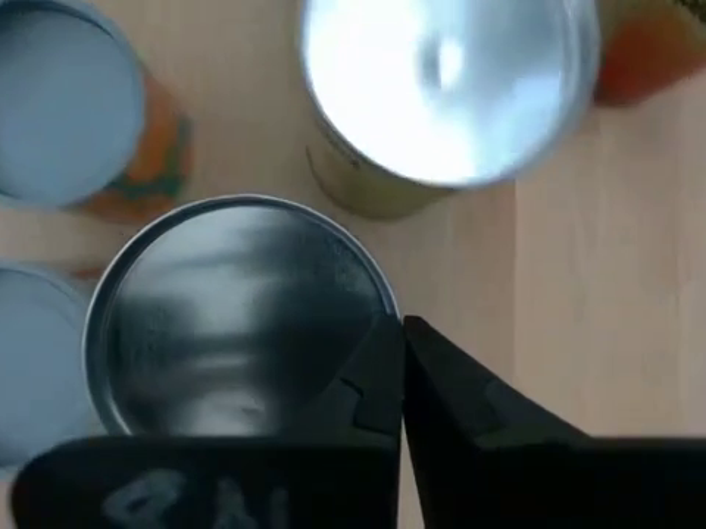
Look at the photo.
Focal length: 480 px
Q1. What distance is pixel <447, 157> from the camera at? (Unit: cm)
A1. Roughly 10.9 cm from the viewpoint.

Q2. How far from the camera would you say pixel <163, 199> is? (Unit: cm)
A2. Roughly 18.7 cm from the viewpoint.

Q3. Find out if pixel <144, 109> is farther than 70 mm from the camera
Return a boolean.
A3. True

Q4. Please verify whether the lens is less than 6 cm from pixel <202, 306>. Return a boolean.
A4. False

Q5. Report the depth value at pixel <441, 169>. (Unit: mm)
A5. 109 mm from the camera.

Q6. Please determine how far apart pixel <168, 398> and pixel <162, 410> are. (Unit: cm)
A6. About 0.3 cm, straight-line.

